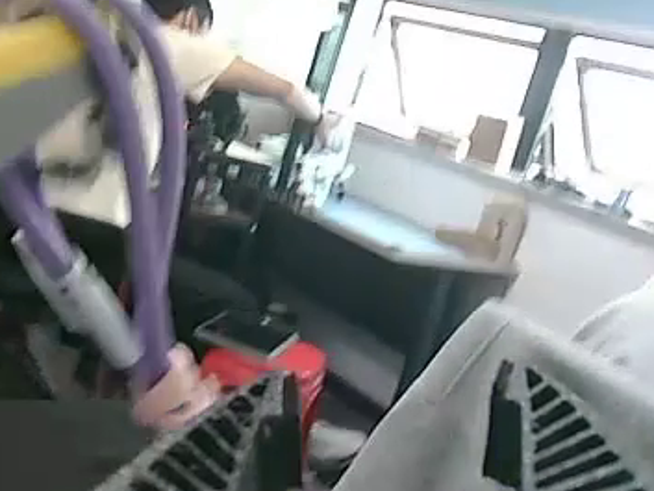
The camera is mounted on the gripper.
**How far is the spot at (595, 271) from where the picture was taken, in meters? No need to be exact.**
2.7 m

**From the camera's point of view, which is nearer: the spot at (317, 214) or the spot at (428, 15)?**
The spot at (317, 214)

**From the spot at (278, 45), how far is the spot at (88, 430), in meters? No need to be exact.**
3.1 m

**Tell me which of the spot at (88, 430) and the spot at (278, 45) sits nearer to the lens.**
The spot at (88, 430)

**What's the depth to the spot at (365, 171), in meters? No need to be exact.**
3.3 m

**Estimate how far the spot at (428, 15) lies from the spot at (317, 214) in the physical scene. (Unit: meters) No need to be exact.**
1.0 m

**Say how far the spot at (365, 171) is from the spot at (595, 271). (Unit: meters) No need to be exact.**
1.0 m

